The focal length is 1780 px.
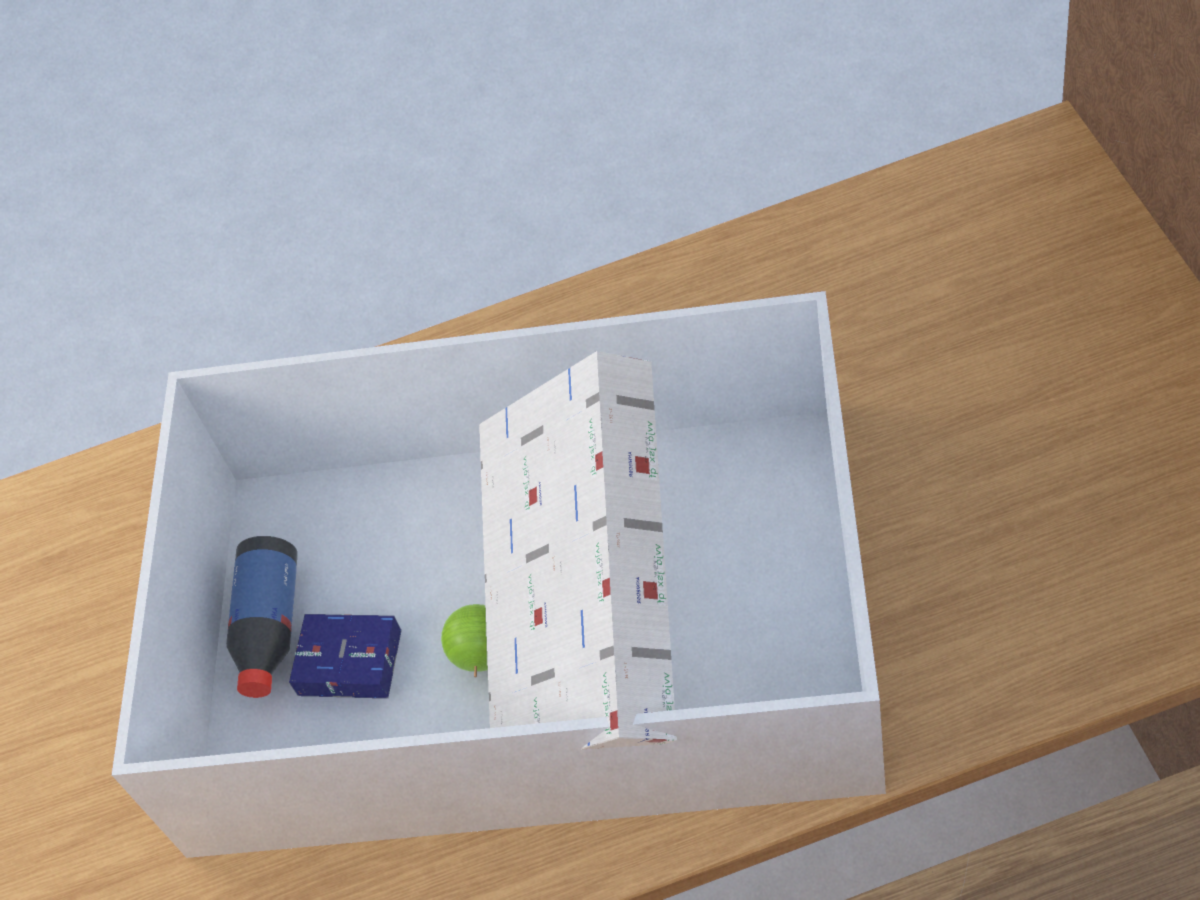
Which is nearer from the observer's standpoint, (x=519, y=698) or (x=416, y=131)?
(x=519, y=698)

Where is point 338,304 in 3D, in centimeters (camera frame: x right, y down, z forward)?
(-46.0, -25.6, 313.2)

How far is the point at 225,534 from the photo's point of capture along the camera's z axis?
170.7 centimetres

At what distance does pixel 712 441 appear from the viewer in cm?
169.3

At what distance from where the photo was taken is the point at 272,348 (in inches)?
121.96

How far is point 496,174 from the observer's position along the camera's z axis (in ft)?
10.672

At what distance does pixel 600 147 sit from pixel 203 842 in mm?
1982

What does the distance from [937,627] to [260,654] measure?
597 millimetres

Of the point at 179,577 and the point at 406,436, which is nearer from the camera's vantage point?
the point at 179,577

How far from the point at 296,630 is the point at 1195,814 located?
92.1 cm

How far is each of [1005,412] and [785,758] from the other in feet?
1.456

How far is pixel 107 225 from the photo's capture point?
10.953 ft

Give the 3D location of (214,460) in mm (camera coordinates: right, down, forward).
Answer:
(-368, 10, 1700)

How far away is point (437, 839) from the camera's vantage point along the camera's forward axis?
1507 mm

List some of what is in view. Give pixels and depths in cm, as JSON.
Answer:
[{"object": "box", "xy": [345, 656], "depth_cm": 158.7}]

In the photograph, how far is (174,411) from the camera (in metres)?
1.607

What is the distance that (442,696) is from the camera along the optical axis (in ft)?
5.188

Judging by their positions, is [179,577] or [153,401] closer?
[179,577]
